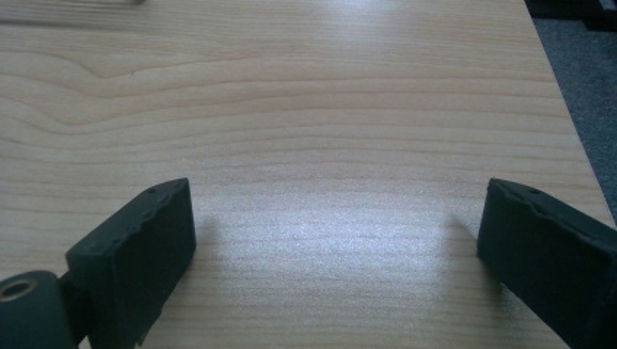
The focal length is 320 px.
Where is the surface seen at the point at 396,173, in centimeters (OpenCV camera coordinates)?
(3.2, 0.0, 11.4)

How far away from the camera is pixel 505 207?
76mm

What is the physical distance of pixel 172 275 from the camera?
0.08 m

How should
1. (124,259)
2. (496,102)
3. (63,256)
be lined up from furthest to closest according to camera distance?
1. (496,102)
2. (63,256)
3. (124,259)

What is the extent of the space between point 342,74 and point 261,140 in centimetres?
4.6

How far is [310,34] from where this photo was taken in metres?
0.15

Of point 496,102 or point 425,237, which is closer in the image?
point 425,237

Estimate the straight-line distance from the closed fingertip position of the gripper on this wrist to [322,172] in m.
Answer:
0.008

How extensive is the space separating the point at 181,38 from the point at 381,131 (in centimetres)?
10.2

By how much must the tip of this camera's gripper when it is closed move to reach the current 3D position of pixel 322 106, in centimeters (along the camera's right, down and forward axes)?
(-0.3, -3.4, 1.5)

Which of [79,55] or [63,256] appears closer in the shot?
[63,256]

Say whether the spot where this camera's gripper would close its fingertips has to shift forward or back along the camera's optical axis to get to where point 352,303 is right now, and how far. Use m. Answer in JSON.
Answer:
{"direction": "back", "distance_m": 0.018}

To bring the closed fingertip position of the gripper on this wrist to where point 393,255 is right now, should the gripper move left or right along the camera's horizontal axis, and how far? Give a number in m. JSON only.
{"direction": "right", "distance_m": 0.018}

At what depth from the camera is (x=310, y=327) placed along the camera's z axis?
91 mm

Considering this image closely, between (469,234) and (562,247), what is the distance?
0.137ft

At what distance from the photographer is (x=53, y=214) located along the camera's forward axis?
0.350ft

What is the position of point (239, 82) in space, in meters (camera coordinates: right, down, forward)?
(-0.029, -0.039, 0.134)

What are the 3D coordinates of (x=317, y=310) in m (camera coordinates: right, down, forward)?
(0.003, 0.040, 0.093)

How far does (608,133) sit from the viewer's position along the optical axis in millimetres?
861

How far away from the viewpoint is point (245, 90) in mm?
131

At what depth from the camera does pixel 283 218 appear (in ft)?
0.35

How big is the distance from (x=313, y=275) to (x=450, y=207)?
0.05m

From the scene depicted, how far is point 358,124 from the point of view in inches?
4.87

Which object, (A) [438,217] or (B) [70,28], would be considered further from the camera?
(B) [70,28]

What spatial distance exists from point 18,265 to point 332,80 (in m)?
0.13

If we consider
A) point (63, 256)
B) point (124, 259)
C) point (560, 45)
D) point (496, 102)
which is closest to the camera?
point (124, 259)

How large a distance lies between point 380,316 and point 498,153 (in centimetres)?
7.5
